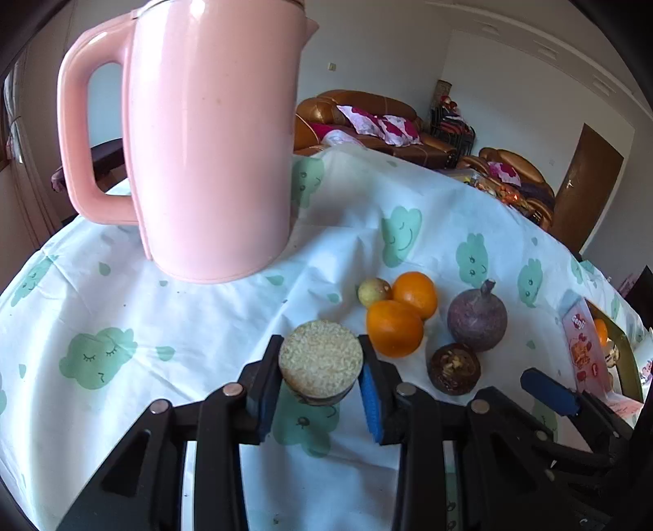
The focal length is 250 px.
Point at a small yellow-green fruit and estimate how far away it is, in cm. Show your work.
Position in the image: (374, 291)
Endpoints: (358, 297), (388, 284)
Span in the image = √((388 - 358)² + (297 - 284)²) = 33 px
True span ≈ 2.4 cm
Depth = focal length · true span / span in the image = 250 · 2.4 / 33 = 18.2 cm
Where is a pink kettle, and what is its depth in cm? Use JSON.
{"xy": [204, 139], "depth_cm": 11.6}
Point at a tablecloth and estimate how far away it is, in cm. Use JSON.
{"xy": [123, 319], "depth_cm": 14.2}
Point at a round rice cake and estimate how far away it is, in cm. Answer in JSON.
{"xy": [320, 358], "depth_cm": 9.6}
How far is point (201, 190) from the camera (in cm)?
13.8
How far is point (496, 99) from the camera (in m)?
2.45
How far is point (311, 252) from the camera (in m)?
0.21
